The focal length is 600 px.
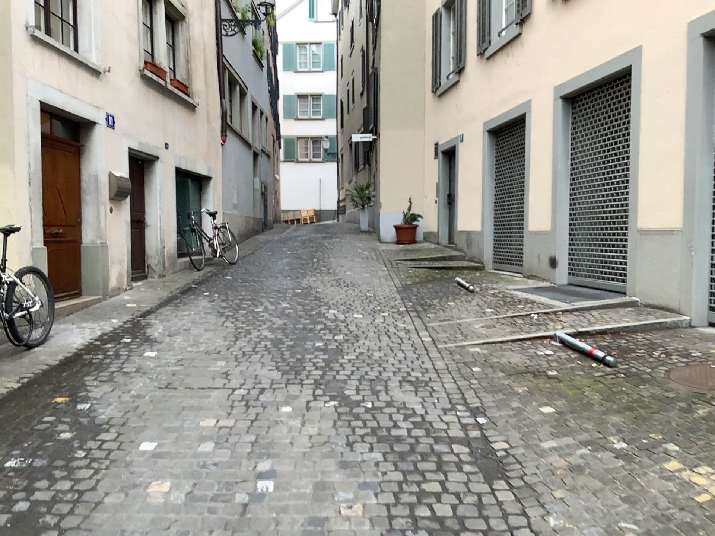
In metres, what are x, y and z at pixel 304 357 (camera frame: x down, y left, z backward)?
(0.72, 0.38, -4.82)

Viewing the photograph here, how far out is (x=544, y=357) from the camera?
4.67 meters

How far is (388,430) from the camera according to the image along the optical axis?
11.2ft

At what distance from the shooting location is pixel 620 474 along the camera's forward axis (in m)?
2.81

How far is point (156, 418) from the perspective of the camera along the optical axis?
3.51 m

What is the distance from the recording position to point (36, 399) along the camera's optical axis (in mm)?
3787

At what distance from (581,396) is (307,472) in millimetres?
1895

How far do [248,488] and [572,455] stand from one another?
1622mm

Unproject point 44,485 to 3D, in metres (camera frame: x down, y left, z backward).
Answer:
(1.00, 1.40, -2.73)

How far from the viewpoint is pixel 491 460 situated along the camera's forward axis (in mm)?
3039

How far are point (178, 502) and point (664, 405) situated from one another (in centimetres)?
278

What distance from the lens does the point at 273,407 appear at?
147 inches

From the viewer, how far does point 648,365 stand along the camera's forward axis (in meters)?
4.23

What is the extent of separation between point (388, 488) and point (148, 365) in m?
2.50

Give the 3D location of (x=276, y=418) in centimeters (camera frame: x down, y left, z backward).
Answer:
(90, 45, -356)

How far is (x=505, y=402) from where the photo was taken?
3812 millimetres
